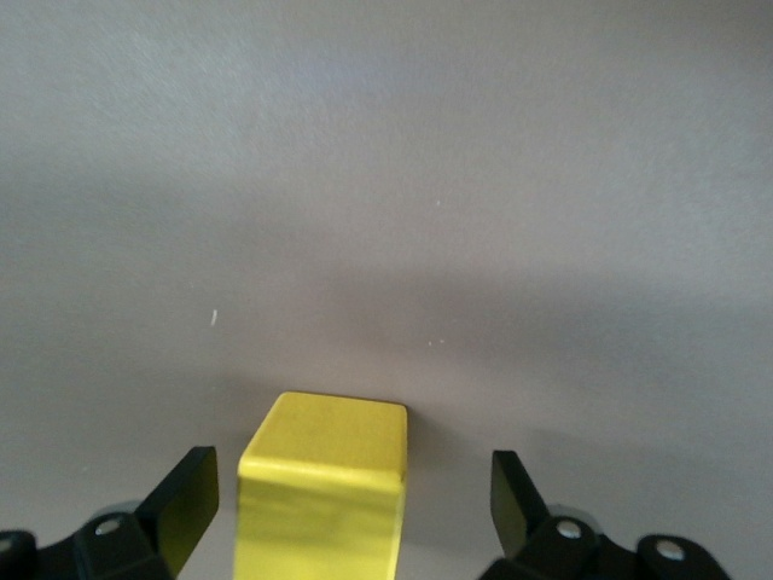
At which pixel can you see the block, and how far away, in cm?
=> x=324, y=485, 13.4 cm
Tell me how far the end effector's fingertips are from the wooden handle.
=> Not in this picture.
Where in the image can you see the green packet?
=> Green packet not visible.
